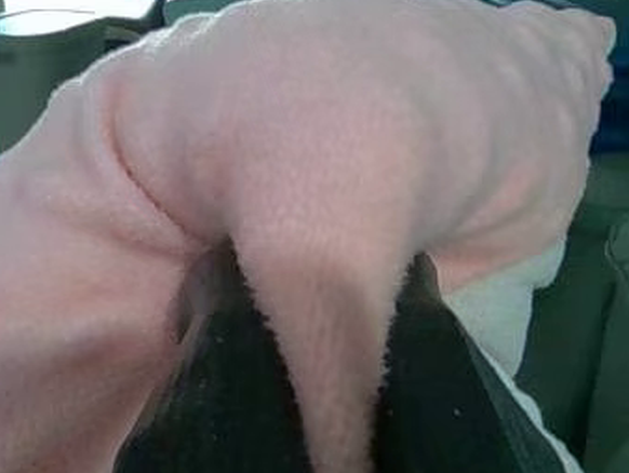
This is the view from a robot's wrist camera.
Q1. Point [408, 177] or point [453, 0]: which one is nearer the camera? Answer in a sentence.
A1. Out of point [408, 177] and point [453, 0], closest to the camera is point [408, 177].

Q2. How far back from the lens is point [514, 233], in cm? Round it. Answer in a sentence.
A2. The distance between the camera and point [514, 233] comes out to 13 centimeters.

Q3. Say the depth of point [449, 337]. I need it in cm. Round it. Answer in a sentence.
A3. The photo places point [449, 337] at a depth of 7 centimeters.

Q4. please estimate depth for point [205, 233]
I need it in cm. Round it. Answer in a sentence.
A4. The distance between the lens and point [205, 233] is 9 centimeters.

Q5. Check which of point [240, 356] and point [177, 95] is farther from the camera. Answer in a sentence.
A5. Between point [240, 356] and point [177, 95], the greater distance from the camera belongs to point [177, 95].

